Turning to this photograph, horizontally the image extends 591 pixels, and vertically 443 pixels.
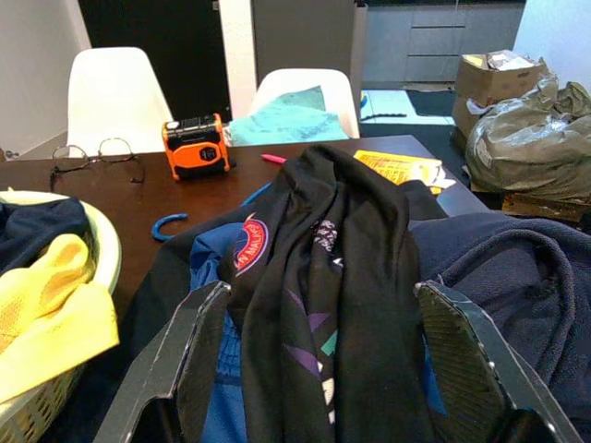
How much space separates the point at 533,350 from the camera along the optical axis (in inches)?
8.20

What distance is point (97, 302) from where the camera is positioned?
225 millimetres

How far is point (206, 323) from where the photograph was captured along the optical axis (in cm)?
8.7

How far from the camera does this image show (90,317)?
0.21 metres

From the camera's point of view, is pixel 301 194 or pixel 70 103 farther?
pixel 70 103

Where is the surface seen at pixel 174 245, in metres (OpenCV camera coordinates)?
(-0.098, 0.019, 0.302)

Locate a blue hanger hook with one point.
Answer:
(155, 229)

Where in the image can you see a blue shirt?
(216, 277)

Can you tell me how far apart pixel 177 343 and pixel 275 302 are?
0.14 m

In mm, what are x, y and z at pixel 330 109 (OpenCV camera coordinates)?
(87, -301, 1005)

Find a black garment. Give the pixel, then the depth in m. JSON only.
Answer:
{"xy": [342, 277], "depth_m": 0.232}

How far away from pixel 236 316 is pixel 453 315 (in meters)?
0.16

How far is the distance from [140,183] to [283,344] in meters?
0.46

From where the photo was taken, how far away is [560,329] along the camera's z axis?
0.21m

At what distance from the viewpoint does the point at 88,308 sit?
217mm

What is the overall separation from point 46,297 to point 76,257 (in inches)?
1.68

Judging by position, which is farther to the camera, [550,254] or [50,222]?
[50,222]

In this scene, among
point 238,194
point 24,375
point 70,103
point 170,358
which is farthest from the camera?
point 70,103

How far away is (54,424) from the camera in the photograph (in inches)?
9.66

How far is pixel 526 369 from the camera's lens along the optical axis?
7.1 centimetres
